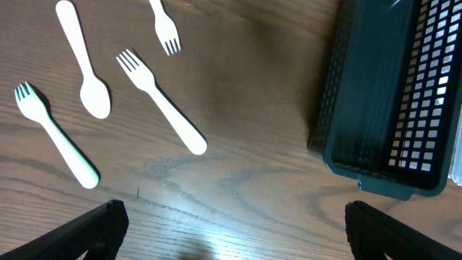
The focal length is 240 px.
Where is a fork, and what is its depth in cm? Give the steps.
Location: (32, 108)
Opposite edges: (17, 88), (93, 187)
Size in pixels = sqrt((93 - 17)**2 + (187 - 88)**2) = 125 px
True size ~ 15.6 cm
Distance from the camera = focal length * true size / size in pixels = 240 * 15.6 / 125 = 30.0 cm
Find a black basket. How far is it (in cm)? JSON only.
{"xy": [382, 141], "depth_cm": 31.3}
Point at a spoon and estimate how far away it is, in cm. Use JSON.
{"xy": [95, 98], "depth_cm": 29.6}
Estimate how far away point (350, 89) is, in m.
0.315
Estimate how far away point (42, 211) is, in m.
0.289
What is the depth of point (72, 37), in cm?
30.0
